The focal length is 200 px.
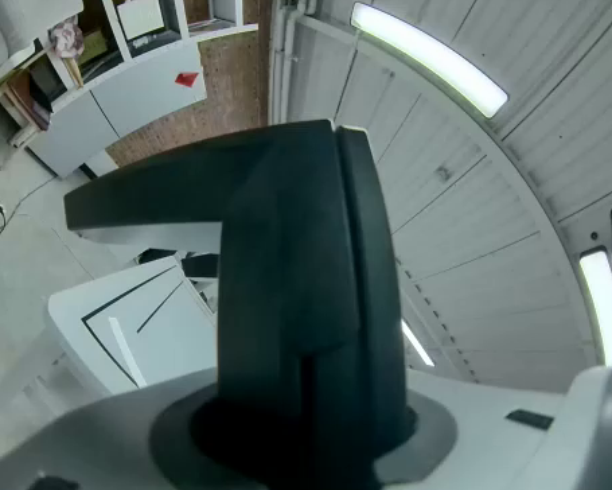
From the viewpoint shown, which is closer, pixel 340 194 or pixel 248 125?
pixel 340 194

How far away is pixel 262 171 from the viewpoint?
0.091 m

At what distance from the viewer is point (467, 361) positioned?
2298 millimetres

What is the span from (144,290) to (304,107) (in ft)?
10.214

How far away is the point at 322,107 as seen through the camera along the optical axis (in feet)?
7.941

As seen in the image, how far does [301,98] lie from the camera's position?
8.559ft

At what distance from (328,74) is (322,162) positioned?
275.6 centimetres

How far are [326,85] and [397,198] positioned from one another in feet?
5.288

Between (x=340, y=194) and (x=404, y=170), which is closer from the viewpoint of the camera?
(x=340, y=194)

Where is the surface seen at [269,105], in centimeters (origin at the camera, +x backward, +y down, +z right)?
(-255.6, -195.9, -49.2)

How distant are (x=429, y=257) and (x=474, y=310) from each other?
32.86 inches

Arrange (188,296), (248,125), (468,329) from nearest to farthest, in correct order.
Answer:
1. (188,296)
2. (468,329)
3. (248,125)

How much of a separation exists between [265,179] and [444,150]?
6.684 feet

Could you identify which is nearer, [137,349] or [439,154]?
[137,349]

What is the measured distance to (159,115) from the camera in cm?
134.9

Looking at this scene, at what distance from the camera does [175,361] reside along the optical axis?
1.226ft

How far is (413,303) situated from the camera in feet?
8.498

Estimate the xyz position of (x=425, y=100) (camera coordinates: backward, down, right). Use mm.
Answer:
(-1400, -1230, 1003)

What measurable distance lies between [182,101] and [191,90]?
4.78 inches

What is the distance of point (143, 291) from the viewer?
1.376 feet

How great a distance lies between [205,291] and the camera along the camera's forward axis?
3.523 meters

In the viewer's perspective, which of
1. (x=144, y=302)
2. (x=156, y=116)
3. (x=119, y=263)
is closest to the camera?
(x=144, y=302)

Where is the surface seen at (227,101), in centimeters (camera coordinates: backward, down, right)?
(-223.3, -184.5, -97.1)
